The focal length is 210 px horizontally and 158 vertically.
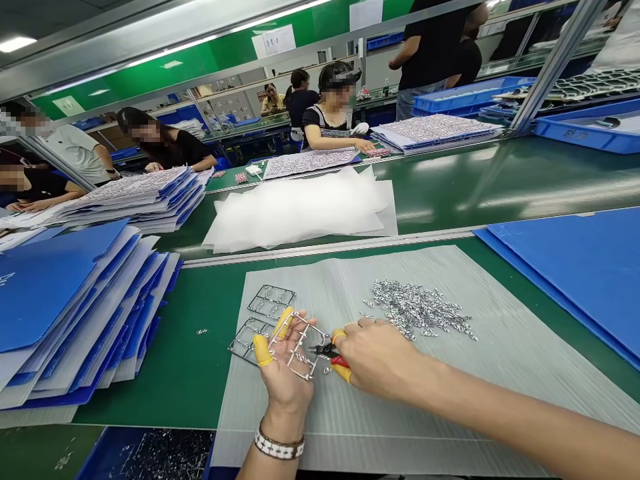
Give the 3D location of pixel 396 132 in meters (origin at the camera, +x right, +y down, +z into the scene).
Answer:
(0.395, -0.760, 1.168)

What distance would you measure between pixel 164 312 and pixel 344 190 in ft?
2.480

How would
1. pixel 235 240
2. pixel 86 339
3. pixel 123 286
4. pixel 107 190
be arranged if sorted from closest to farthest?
pixel 86 339
pixel 123 286
pixel 235 240
pixel 107 190

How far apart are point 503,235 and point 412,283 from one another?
0.269 m

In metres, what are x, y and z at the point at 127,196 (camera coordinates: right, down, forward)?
(-0.793, -0.237, 0.729)

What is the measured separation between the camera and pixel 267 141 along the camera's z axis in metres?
3.831

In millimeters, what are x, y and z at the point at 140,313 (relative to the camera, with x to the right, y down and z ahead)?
(-399, 219, 404)

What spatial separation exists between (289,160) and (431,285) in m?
1.095

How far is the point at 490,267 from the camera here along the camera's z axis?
498mm

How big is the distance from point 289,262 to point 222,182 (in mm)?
935

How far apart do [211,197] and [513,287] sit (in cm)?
115.8

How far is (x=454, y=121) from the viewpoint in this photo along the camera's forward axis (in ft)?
3.707

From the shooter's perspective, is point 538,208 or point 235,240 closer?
point 235,240

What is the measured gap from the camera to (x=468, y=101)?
1.292 m

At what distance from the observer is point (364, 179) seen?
32.48 inches

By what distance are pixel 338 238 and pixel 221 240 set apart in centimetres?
37.5

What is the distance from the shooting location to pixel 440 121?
3.801 feet

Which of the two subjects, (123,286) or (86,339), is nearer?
(86,339)

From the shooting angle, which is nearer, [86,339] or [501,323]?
[86,339]

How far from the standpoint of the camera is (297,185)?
0.896m

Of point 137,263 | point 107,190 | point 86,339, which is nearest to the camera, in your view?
point 86,339

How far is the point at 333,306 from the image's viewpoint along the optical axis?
0.436 meters

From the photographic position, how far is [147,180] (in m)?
0.838
